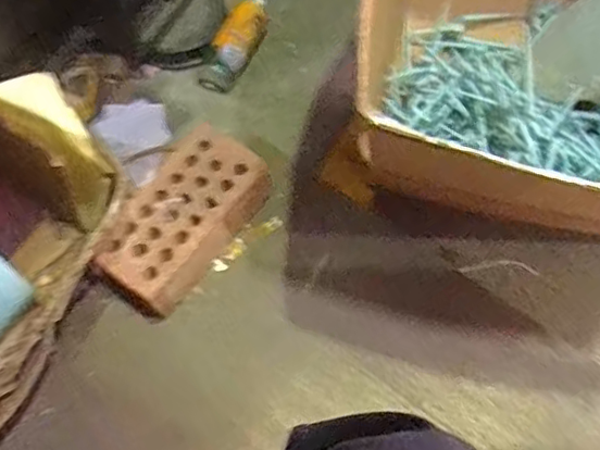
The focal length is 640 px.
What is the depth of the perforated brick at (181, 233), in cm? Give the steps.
Edge pixels: (244, 144), (117, 293)
Real span ~ 26.0 cm
Span in pixels = sqrt((244 - 117)**2 + (293 - 144)**2) = 196 px
Depth = focal length * real span / span in pixels = 640 * 26.0 / 196 = 84.9 cm
